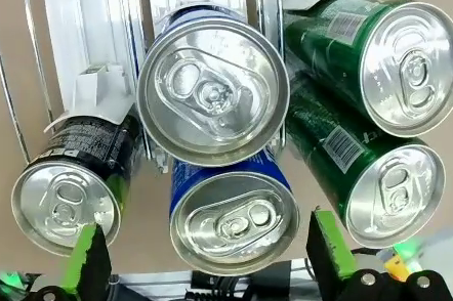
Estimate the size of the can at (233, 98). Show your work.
Physical span ≈ 5.2 cm
Edges: (146, 56), (282, 122)
Span in the image = √((282 - 146)² + (122 - 56)²) = 151 px
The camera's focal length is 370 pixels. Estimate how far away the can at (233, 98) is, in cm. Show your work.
Depth = focal length × physical span / span in the image = 370 × 5.2 / 151 = 12.7 cm
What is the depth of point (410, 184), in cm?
13.8
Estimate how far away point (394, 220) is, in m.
0.144
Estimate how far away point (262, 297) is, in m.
0.494
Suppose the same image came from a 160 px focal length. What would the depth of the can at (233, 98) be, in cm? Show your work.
Depth = focal length × physical span / span in the image = 160 × 5.2 / 151 = 5.5 cm
